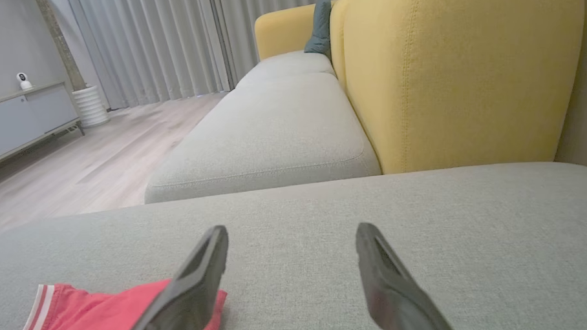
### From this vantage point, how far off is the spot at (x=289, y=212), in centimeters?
44 centimeters

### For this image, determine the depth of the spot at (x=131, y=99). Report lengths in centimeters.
405 centimeters

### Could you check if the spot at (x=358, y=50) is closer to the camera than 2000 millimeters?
Yes

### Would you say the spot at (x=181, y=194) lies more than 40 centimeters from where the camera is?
Yes

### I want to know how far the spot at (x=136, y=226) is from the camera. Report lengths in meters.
0.48 meters

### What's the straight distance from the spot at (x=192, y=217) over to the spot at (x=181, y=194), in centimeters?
26 centimeters

